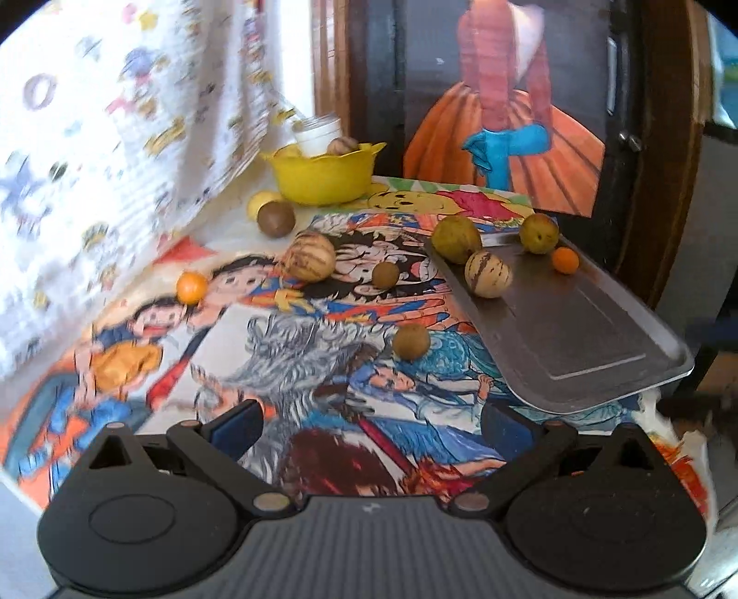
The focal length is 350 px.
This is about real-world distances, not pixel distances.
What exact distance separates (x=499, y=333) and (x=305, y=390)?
165 mm

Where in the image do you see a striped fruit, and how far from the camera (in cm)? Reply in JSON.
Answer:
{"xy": [309, 255], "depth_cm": 32.7}

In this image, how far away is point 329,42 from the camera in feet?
1.732

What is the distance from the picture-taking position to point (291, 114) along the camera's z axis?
20.62 inches

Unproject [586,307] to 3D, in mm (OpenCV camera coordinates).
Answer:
(221, -13, 304)

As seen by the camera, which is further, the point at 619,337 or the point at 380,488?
the point at 619,337

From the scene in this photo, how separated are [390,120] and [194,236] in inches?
25.35

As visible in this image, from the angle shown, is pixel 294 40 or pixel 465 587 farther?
pixel 294 40

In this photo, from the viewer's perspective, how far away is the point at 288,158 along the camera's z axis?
0.489 m

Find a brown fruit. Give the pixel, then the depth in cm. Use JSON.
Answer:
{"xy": [276, 219], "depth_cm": 44.5}

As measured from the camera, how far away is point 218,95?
38.5 cm

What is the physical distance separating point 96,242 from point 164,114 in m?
0.160

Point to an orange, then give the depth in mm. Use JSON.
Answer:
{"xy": [192, 287], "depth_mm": 311}

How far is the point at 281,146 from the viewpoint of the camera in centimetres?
59.9

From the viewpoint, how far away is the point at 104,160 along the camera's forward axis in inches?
8.45

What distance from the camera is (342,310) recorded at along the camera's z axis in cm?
31.0

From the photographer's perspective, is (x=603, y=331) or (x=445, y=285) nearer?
(x=603, y=331)

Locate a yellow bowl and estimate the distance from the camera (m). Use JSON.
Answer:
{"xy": [323, 175], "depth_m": 0.507}

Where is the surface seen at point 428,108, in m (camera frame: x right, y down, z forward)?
(0.151, -0.566, 0.780)

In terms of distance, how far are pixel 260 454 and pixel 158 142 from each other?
0.329 metres

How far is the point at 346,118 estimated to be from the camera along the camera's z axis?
636 millimetres
